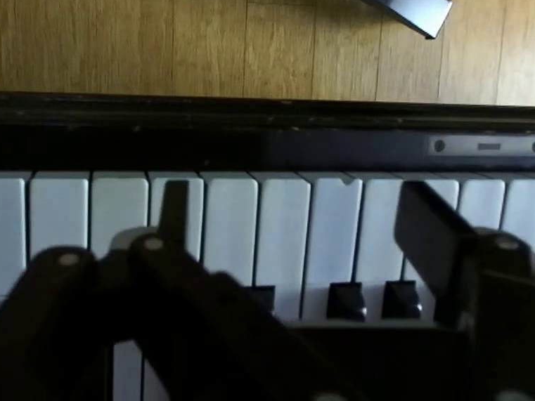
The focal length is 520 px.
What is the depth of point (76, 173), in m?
0.209
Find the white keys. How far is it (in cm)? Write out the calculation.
Pixel: (281, 219)
Edge pixels: (257, 245), (305, 249)
Size in pixels = √((305 − 257)² + (249 − 245)²) = 48 px
Real size ≈ 2.1 cm
Depth = focal length × real size / size in pixels = 520 × 2.1 / 48 = 22.8 cm
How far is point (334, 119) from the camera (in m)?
0.243
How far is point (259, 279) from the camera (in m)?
0.222
